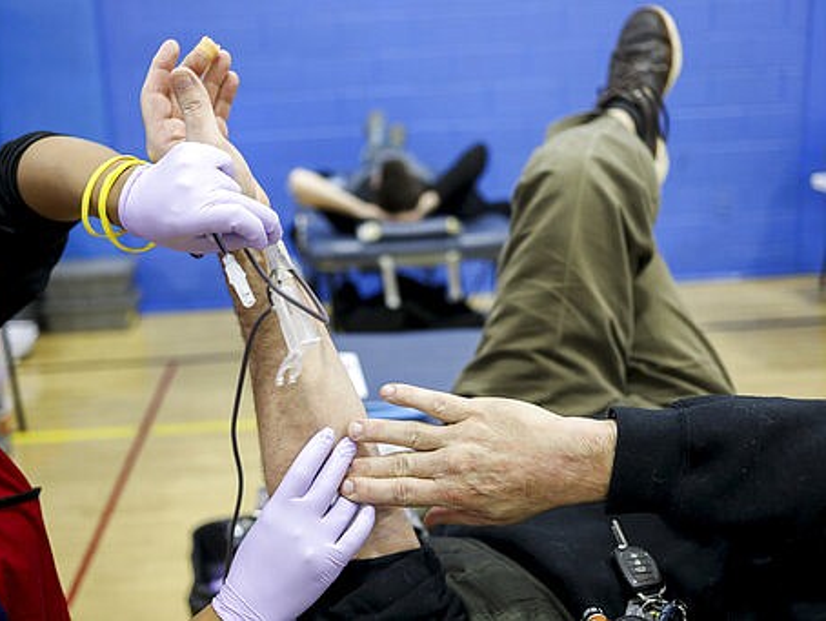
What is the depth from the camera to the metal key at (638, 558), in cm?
100.6
